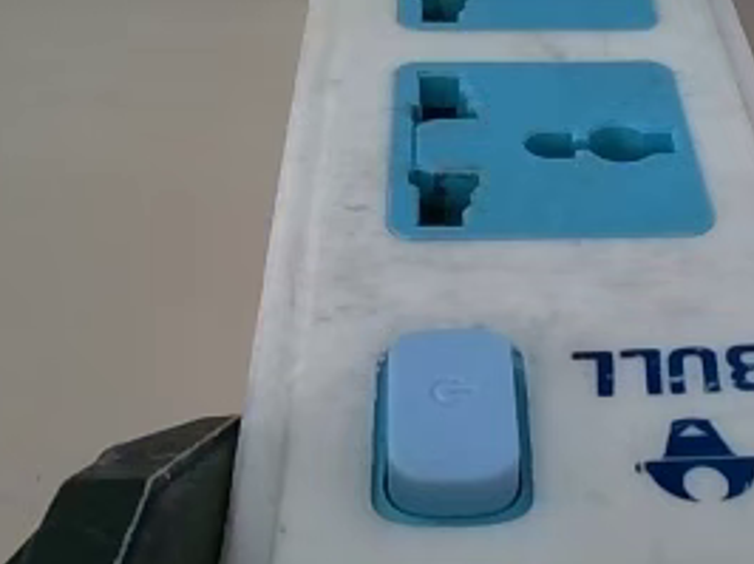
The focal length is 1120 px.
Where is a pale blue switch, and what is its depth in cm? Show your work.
Pixel: (449, 378)
Opposite edges: (381, 423), (520, 423)
Apparent size = 520 - 381 = 139 px
Physical size ~ 1.0 cm
Distance from the camera = focal length * physical size / apparent size = 1120 * 1.0 / 139 = 8.1 cm
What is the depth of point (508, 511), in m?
0.082
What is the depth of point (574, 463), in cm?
8.5
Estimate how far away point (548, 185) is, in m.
0.109
